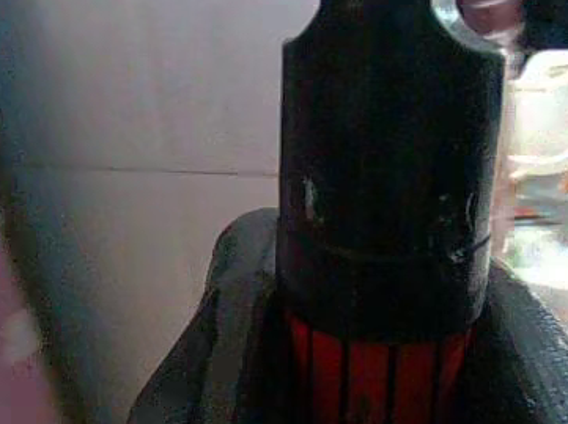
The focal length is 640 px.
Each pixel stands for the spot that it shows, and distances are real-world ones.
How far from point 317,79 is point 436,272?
0.84 inches

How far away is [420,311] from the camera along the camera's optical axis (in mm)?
61

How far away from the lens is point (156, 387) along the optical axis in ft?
0.204

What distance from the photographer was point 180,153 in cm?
52.7

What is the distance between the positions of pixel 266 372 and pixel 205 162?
0.465 meters

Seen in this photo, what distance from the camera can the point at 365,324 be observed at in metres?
0.062

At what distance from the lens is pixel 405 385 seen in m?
0.064

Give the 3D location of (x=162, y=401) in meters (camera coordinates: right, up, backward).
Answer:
(-0.011, -0.018, -0.060)

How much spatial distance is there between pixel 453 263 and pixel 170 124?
0.477 metres

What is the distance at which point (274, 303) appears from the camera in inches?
2.73

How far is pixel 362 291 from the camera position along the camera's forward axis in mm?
61

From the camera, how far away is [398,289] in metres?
0.060

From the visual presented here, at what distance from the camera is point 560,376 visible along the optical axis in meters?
0.059

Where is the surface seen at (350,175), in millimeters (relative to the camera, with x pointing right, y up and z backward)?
(6, 3, -59)

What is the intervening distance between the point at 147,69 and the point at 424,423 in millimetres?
478

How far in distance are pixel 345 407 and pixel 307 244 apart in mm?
18

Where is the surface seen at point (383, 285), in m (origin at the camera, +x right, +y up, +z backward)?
(0.009, -0.007, -0.060)

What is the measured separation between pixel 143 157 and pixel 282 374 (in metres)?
0.498
